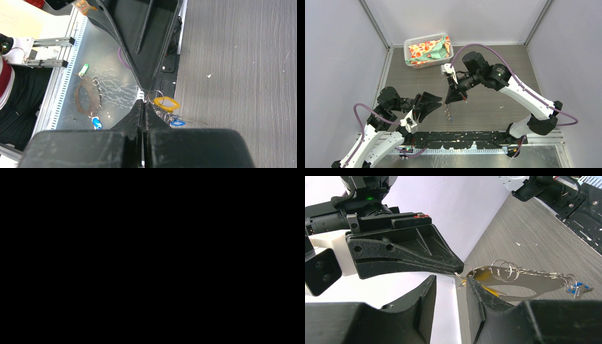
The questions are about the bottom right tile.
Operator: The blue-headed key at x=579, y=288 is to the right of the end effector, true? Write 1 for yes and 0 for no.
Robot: 1
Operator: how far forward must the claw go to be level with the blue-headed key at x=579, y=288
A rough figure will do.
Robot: The blue-headed key at x=579, y=288: 4in.
